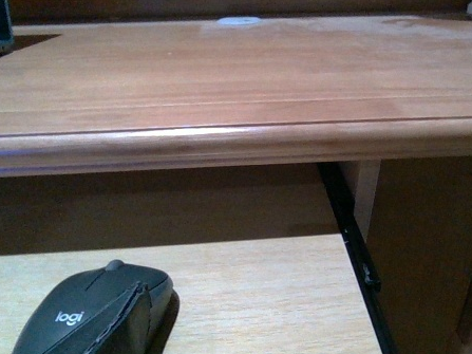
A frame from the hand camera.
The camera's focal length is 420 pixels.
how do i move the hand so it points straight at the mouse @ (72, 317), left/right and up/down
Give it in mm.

left 96 mm / down 59 mm

